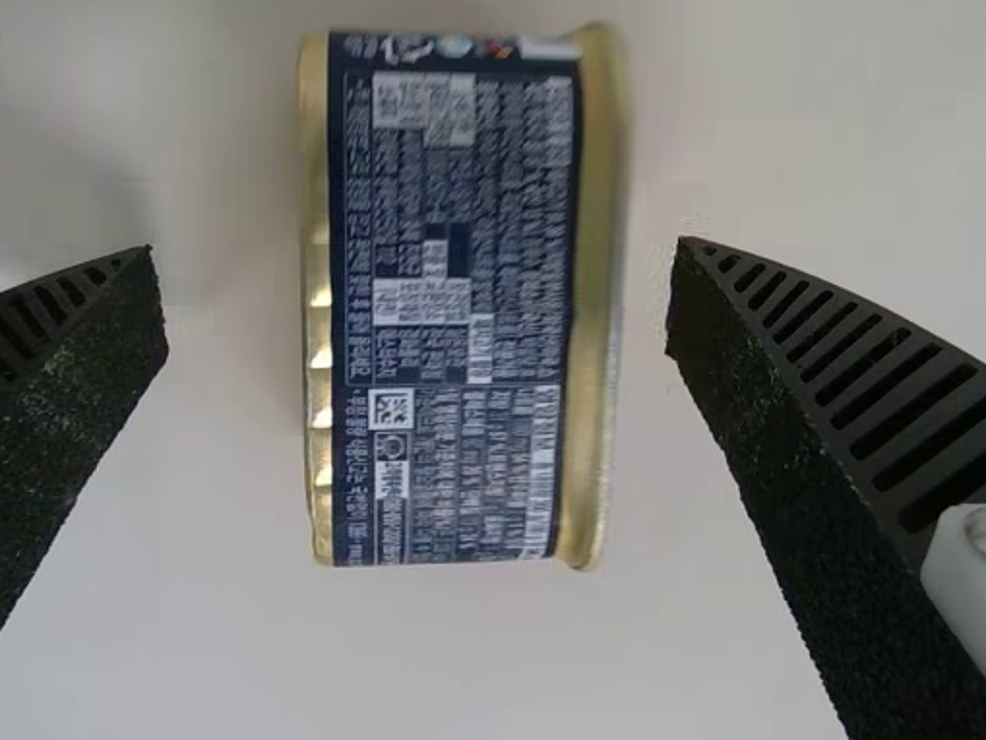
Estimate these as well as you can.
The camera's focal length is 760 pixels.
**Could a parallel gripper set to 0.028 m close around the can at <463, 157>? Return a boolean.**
false

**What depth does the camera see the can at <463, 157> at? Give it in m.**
Around 0.116 m.

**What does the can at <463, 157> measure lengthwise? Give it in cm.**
I'd say 8.8 cm.

